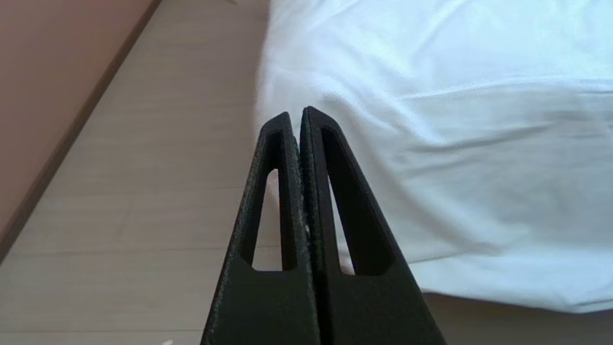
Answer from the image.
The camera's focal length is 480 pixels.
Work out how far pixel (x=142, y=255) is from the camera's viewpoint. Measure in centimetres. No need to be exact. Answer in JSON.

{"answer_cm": 102}

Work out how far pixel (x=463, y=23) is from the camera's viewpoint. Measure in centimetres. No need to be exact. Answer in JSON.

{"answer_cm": 50}

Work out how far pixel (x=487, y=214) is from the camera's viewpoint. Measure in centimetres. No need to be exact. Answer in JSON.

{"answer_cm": 53}

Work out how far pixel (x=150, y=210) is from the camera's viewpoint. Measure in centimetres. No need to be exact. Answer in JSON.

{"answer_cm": 113}

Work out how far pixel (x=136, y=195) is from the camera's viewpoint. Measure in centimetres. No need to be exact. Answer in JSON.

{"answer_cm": 117}

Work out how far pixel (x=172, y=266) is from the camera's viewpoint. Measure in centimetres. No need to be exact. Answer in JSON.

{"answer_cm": 100}

